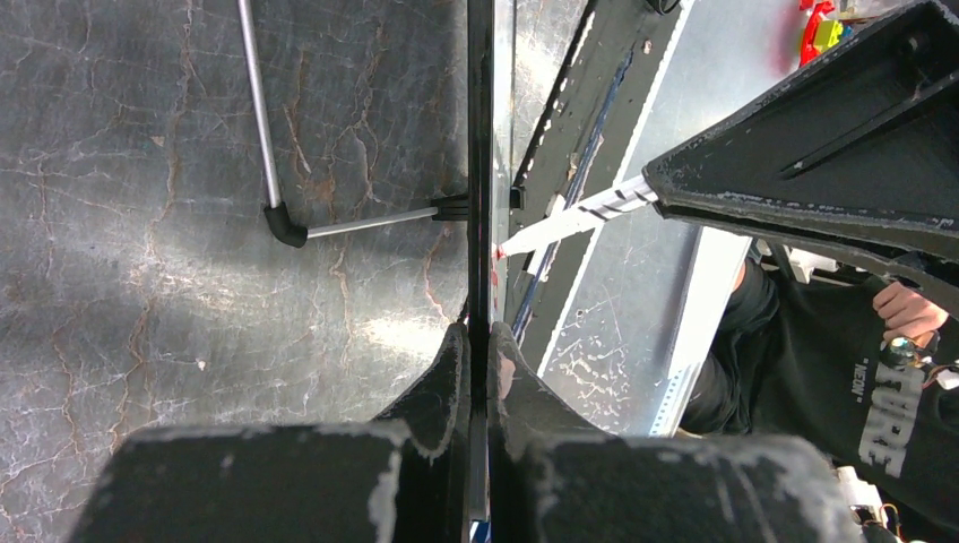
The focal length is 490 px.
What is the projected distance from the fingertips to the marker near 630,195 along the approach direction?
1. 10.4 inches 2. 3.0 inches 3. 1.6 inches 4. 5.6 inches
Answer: 3. 1.6 inches
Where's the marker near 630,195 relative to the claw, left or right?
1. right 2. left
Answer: 1. right
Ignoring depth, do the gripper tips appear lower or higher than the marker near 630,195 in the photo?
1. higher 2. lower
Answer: 2. lower
